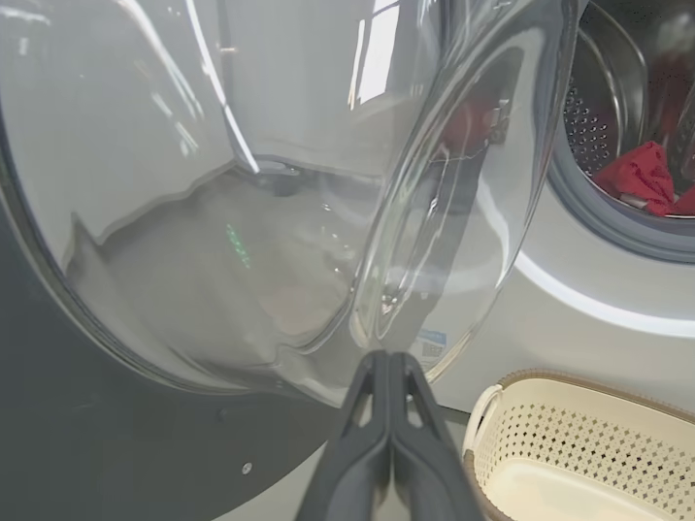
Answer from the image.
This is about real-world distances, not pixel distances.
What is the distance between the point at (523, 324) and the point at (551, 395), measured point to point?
The straight-line distance between the point at (523, 324) and the point at (551, 395) is 9.5 cm.
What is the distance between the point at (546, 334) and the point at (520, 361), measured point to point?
The straight-line distance between the point at (546, 334) and the point at (520, 361) is 5.5 cm.
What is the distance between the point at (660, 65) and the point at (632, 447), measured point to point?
The straight-line distance between the point at (660, 65) and the point at (632, 447) is 50.9 cm.
